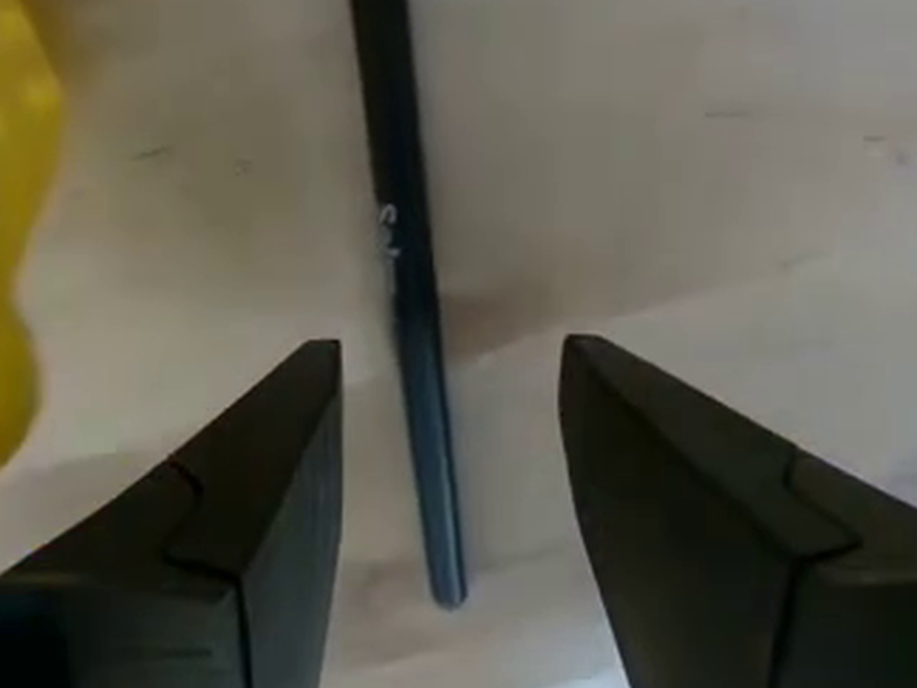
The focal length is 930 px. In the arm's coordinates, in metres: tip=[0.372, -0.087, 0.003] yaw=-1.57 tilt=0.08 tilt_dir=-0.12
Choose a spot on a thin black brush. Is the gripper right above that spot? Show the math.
Thin black brush: pixel (394, 179)
Going straight down, the gripper lands at: (458, 331)
Gap right in the image ≈ -0.009 m
Gap up in the image ≈ 0.022 m
Image right, in the arm's axes = (cos(yaw), sin(yaw)) = (cos(-1.57), sin(-1.57)) = (0.001, -1.000)
Image up, in the arm's axes = (-sin(yaw), cos(yaw)) = (1.000, 0.001)
Move = gap right × image right + gap up × image up = -0.009 × (0.001, -1.000) + 0.022 × (1.000, 0.001) = (0.022, 0.009) m
Target = tip + move = (0.372, -0.087) + (0.022, 0.009) = (0.394, -0.078) m
Distance to move = √(0.022² + 0.009²) = 0.024 m
Lined up (within 0.02 m)? 0.024 ≥ 0.02, so no
